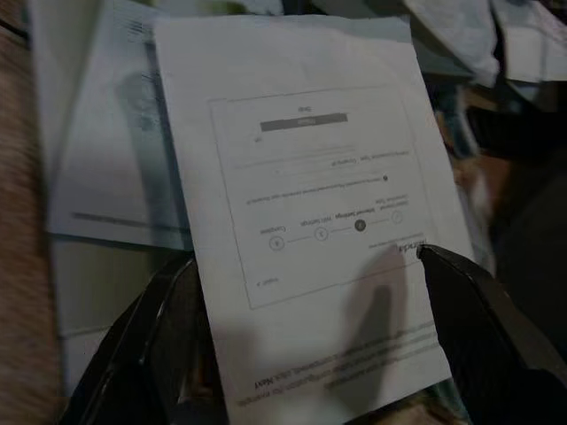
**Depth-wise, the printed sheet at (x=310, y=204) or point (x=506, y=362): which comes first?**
point (x=506, y=362)

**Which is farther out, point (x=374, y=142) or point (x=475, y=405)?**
point (x=374, y=142)

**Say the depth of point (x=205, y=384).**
approximately 3.8 inches

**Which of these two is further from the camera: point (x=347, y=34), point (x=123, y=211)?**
point (x=347, y=34)

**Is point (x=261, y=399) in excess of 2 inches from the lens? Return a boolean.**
true

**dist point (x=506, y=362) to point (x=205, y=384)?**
approximately 2.8 inches

